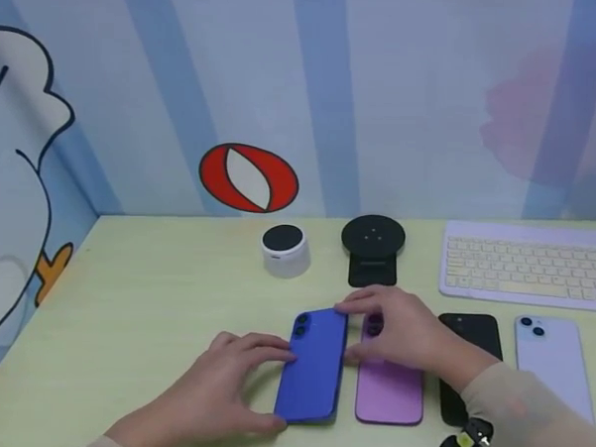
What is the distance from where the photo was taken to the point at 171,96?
655 mm

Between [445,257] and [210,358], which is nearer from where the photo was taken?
[210,358]

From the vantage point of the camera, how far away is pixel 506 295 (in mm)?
618

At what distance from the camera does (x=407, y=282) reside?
2.170 feet

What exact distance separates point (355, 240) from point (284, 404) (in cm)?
25.7

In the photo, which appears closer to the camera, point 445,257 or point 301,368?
point 301,368

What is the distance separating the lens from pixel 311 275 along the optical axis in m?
0.699

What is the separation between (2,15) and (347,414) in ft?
2.032

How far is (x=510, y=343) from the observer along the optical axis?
571 millimetres

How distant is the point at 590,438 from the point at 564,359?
18.1 centimetres

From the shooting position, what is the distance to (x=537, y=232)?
69.5 cm

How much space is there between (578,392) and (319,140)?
1.442ft

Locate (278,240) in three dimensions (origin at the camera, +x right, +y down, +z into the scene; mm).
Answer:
(-25, 25, 679)

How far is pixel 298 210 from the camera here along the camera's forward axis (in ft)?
2.533

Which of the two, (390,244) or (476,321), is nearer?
(476,321)

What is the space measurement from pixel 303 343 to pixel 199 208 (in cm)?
31.2

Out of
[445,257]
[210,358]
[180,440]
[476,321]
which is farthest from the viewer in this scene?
[445,257]

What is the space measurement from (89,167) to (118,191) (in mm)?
59

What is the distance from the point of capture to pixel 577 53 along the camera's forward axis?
52.9 centimetres

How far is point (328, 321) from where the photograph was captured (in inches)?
23.98

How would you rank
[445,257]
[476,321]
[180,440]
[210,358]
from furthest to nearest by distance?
[445,257]
[476,321]
[210,358]
[180,440]

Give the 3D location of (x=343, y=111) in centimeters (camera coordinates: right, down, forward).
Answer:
(5.7, -15.5, 63.5)

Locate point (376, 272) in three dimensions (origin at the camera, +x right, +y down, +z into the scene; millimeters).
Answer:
(105, 72, 681)
